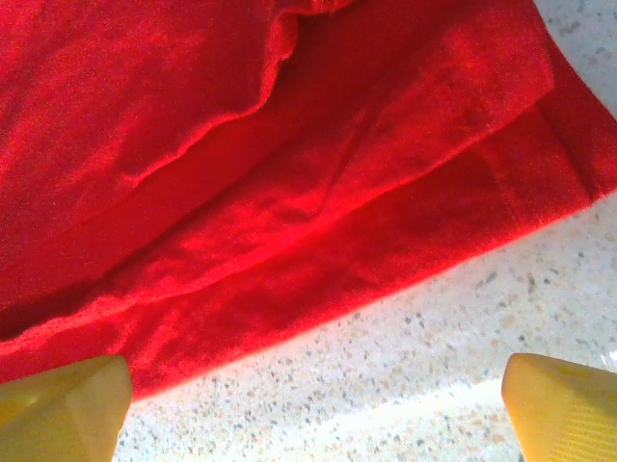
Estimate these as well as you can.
Q1. Compute the displacement from the fingertips to the red cloth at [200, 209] in the end-effector frame. Use cm. Spell it out.
A1. Left five centimetres / up one centimetre / forward nine centimetres.

